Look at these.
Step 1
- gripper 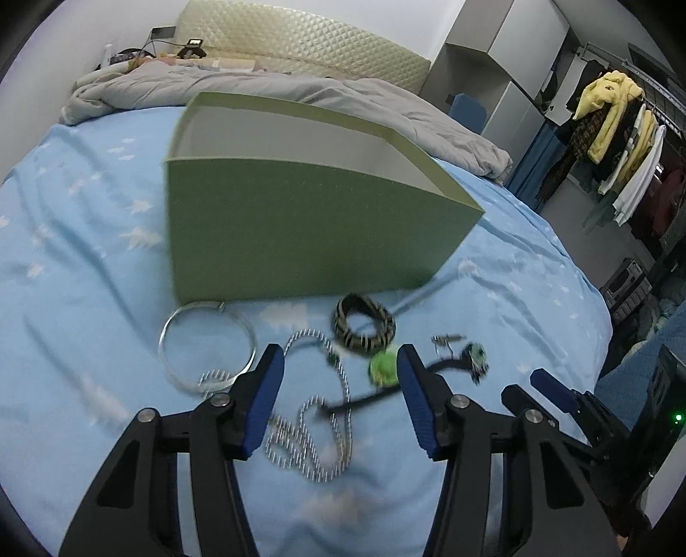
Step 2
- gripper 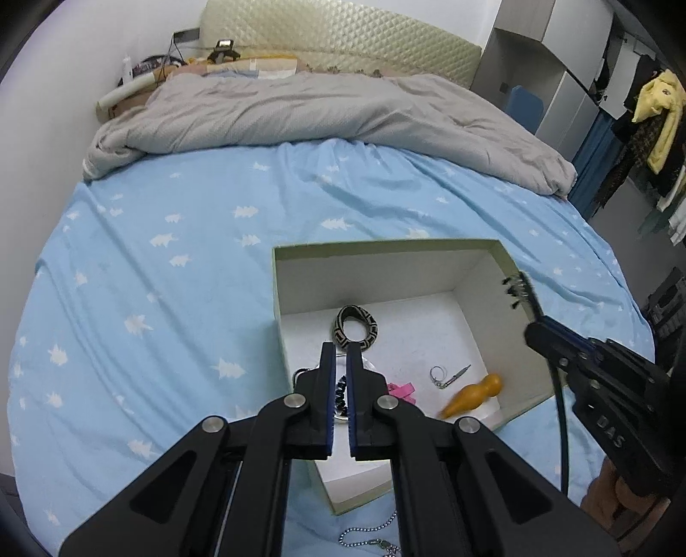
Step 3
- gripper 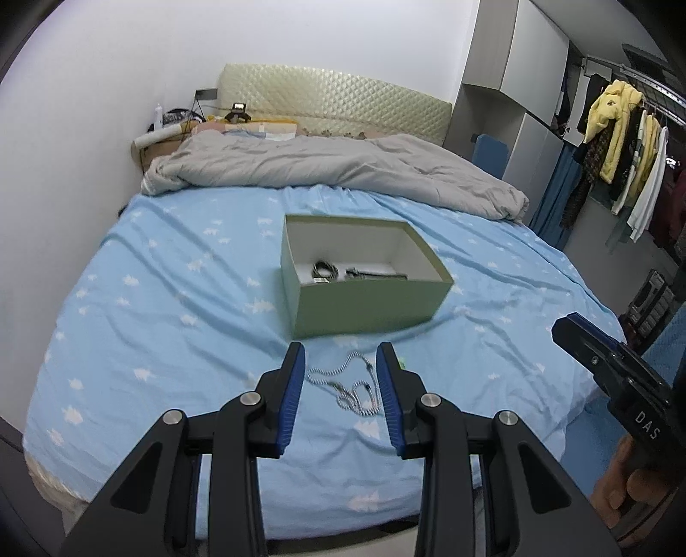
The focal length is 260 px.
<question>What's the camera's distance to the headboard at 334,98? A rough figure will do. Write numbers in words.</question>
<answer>one hundred fifty centimetres</answer>
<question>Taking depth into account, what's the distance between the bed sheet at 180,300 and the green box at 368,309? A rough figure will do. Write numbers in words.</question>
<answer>thirty centimetres</answer>
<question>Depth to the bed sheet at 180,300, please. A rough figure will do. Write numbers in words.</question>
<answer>thirty-seven centimetres</answer>
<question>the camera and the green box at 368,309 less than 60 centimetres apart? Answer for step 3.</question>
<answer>yes</answer>
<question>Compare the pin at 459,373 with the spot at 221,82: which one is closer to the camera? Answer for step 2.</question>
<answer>the pin at 459,373</answer>
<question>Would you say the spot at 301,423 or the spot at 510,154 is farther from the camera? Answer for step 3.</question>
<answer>the spot at 510,154</answer>
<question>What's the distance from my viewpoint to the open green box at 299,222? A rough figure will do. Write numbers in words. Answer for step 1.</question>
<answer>fifteen centimetres</answer>
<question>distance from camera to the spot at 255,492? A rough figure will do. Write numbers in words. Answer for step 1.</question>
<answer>ten centimetres</answer>
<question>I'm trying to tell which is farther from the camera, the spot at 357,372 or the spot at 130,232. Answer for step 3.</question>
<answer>the spot at 130,232</answer>
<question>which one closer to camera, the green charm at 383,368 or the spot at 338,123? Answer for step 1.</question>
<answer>the green charm at 383,368</answer>
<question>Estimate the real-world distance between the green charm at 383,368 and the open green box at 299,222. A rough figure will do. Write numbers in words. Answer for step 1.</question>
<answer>eleven centimetres</answer>
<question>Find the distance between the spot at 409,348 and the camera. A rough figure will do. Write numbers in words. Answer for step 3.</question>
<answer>forty centimetres</answer>
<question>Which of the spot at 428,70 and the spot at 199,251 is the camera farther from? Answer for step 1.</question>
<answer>the spot at 428,70</answer>
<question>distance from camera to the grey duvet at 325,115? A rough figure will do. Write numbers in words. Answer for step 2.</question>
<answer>forty-eight centimetres</answer>
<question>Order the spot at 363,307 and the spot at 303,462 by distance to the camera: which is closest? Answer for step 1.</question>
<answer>the spot at 303,462</answer>
